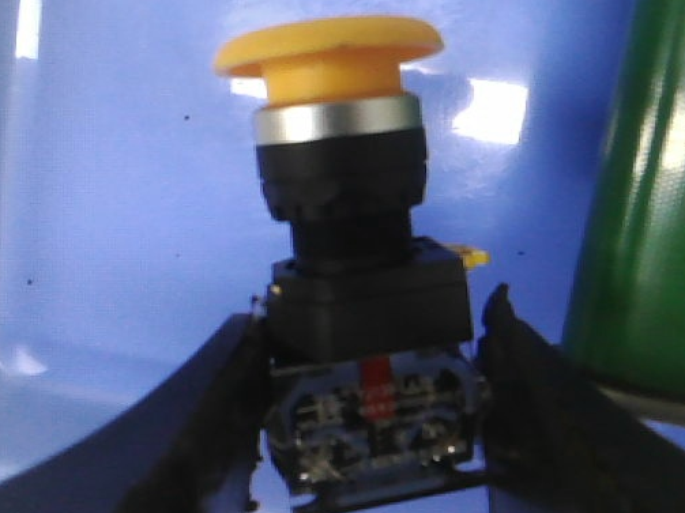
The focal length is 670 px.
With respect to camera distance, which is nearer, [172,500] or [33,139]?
[172,500]

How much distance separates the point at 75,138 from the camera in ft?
0.70

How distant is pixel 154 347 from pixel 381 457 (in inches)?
5.18

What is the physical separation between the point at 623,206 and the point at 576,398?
6.6 cm

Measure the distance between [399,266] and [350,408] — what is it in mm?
25

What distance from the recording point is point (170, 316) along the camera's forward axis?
224 millimetres

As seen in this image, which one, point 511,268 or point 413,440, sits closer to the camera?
point 413,440

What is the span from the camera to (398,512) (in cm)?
20.4

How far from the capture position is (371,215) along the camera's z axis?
0.357 ft

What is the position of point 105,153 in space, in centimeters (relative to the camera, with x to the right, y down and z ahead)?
(-7.5, -3.3, 21.5)

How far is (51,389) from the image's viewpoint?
0.23 m

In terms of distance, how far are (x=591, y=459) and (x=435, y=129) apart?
0.14 meters

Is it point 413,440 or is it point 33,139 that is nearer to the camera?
point 413,440

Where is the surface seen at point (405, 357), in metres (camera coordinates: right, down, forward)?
(0.010, 0.017, 0.112)

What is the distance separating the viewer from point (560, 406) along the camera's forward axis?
8.7 cm

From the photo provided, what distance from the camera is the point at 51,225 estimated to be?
0.730 ft

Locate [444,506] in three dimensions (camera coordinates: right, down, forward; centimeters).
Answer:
(3.1, 7.5, 20.8)

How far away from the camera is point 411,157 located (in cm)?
10.9

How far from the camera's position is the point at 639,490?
6.8 centimetres

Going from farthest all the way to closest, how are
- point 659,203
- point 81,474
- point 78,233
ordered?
1. point 78,233
2. point 659,203
3. point 81,474

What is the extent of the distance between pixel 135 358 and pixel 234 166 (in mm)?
73

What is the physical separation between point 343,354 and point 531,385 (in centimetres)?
2.9

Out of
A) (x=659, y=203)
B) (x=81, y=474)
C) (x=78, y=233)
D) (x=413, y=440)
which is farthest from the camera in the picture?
(x=78, y=233)
